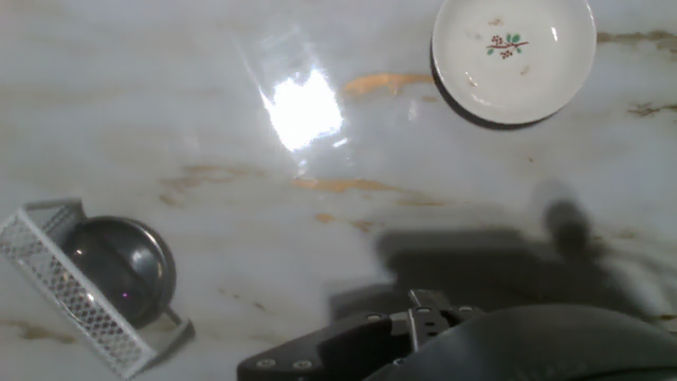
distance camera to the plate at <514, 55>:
315 mm
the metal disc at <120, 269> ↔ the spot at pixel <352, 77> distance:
204 mm
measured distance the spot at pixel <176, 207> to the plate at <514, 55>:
249 mm
